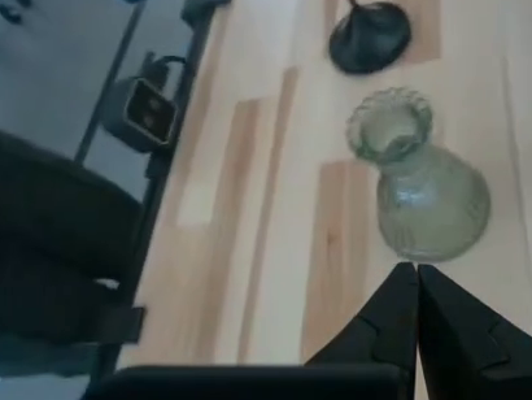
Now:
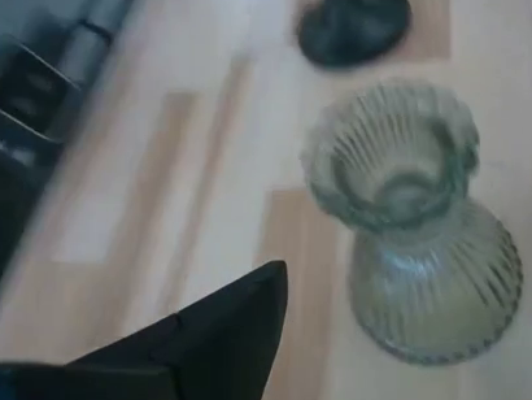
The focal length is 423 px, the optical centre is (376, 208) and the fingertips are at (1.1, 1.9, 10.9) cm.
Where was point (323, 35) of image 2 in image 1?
[348, 50]
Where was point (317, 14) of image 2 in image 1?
[342, 34]
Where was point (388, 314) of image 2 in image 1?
[402, 230]
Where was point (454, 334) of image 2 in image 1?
[445, 240]
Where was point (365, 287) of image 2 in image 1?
[386, 216]
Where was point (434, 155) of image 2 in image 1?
[412, 123]
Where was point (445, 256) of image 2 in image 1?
[432, 187]
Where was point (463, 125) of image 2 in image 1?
[424, 107]
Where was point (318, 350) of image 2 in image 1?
[360, 260]
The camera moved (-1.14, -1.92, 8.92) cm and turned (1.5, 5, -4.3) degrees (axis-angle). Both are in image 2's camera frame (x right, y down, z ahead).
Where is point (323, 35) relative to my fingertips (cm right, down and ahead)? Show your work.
In image 1: (348, 50)
Lens distortion: small
Corrected for the turn = (348, 50) rotated by (-1.5, -5, 4.3) degrees = (323, 58)
Shift in y = 58 - 35 = 23 px
Pixels from centre = 58 - 208 = -150 px
Depth = (focal length · move down - pixels from centre · move ahead) / shift = (423 · (-1.92) - (-150) · 8.92) / 23 = (-812.16 - (-1338)) / 23 = 525.84 / 23 = 22.9 cm
Right of the camera = (x - centre x) · depth / focal length = (323 - 376) · 22.9 / 423 = -2.9 cm
Down from the camera = (y - centre y) · depth / focal length = (35 - 208) · 22.9 / 423 = -9.4 cm
From the fingertips = (right, down, depth) - fingertips = (-2.9, -9.4, 22.9) - (1.1, 1.9, 10.9) = (-4.0, -11.3, 12.0) cm
Between the fingers? no
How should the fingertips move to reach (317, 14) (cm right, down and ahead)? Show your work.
In image 1: (342, 34)
Lens distortion: small
Corrected for the turn = (342, 34) rotated by (-1.5, -5, 4.3) degrees = (318, 42)
Shift in y = 42 - 14 = 28 px
Pixels from centre = 42 - 208 = -166 px
Depth = (focal length · move down - pixels from centre · move ahead) / shift = (423 · (-1.92) - (-166) · 8.92) / 28 = (-812.16 - (-1480.72)) / 28 = 668.56 / 28 = 23.9 cm
Right of the camera = (x - centre x) · depth / focal length = (317 - 376) · 23.9 / 423 = -3.3 cm
Down from the camera = (y - centre y) · depth / focal length = (14 - 208) · 23.9 / 423 = -11.0 cm
From the fingertips = (right, down, depth) - fingertips = (-3.3, -11.0, 23.9) - (1.1, 1.9, 10.9) = (-4.4, -12.9, 13.0) cm
Between the fingers? no
